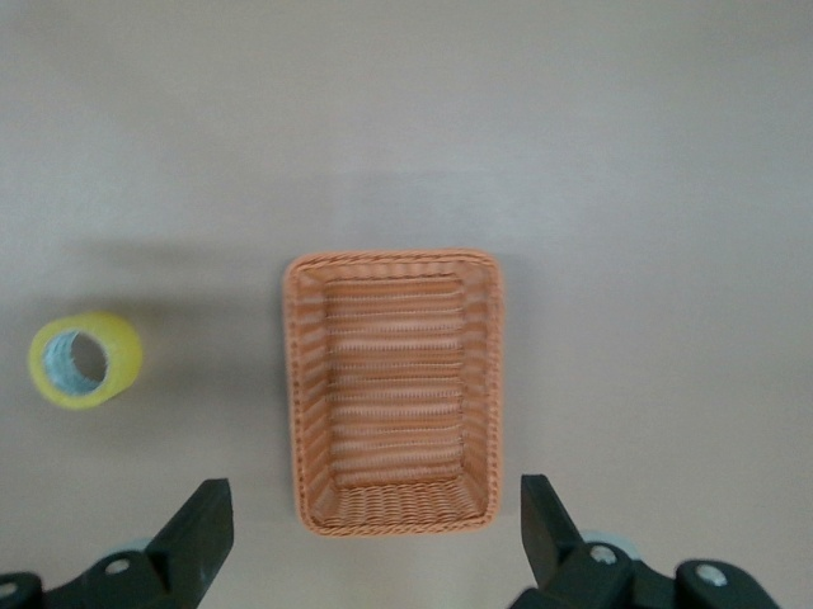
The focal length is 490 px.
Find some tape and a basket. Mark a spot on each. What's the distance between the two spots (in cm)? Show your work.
Tape: pixel (66, 374), depth ≈ 58.7 cm
Basket: pixel (394, 333), depth ≈ 61.7 cm
Offset across the image ≈ 39.7 cm
Depth offset = 61.7 − 58.7 = 3.0 cm
Distance = √(offset across the image² + depth offset²) = √(39.7² + 3.0²) = 39.8 cm
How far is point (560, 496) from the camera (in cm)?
65.1
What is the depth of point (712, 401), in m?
0.638
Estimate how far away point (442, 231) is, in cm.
60.4
